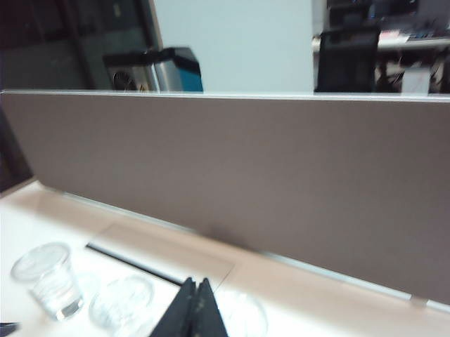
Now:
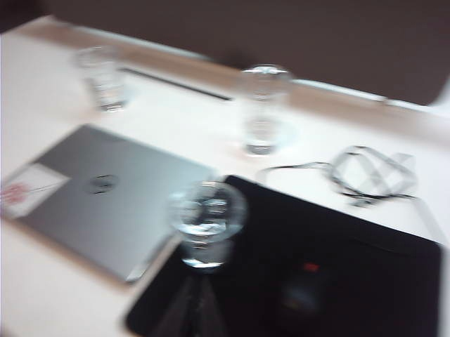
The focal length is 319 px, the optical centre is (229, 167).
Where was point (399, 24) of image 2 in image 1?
[411, 217]
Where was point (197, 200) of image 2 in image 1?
out of view
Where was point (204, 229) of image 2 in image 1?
out of view
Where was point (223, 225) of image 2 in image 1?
out of view
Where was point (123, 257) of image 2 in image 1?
out of view
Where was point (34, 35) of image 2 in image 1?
[20, 204]
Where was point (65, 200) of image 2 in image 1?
out of view
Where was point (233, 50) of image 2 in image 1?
[215, 227]
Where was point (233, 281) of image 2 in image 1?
out of view
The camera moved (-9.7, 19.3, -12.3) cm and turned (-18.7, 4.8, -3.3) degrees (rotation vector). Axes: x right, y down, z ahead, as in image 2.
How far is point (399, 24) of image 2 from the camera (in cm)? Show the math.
Match in image 1: (411, 217)
Lens distortion: small
With the camera's turn undone = (411, 217) rotated by (18.7, -4.8, 3.3) degrees = (377, 121)
Parallax in y = 121 − 24 = 97 px
Pixels from centre = 121 − 167 = -46 px
Depth = (focal length × move down − pixels from centre × move ahead) ÷ parallax = (319 × 19.3 − (-46) × (-12.3)) ÷ 97 = (6156.7 − 565.8) ÷ 97 = 5590.9 ÷ 97 = 57.6 cm
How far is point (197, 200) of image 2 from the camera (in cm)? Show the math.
Match in image 1: out of view, so can't triangulate
Depth by eye ≈ 40.7 cm
